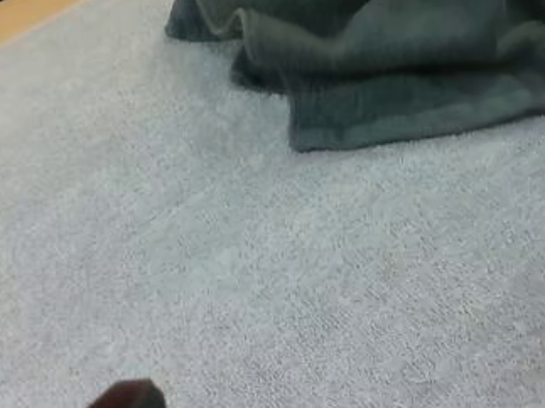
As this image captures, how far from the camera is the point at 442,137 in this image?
57.5 cm

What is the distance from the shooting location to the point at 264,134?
1.957 ft

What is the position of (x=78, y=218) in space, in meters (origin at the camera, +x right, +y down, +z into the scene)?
(-0.105, 0.008, 0.574)

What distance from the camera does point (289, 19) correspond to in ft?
1.999

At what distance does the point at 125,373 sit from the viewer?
19.97 inches

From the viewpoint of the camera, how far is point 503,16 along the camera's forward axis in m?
0.593

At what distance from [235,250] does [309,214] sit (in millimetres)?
44

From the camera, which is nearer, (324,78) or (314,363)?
(314,363)

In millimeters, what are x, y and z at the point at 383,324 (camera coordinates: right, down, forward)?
(55, 59, 503)

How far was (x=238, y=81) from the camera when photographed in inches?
24.61

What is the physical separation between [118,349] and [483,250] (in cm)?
18.9

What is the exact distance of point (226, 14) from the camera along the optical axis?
618mm

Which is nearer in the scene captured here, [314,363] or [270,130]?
[314,363]

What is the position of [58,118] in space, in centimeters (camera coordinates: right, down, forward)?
(-12.6, -5.1, 62.6)

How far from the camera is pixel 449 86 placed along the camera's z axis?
581 millimetres

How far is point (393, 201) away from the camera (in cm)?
55.1

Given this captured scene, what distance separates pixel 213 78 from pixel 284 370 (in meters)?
0.212

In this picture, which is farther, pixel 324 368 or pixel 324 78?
pixel 324 78

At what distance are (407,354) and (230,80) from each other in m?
0.222

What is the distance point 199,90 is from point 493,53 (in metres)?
0.177

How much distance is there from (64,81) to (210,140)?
0.110 m
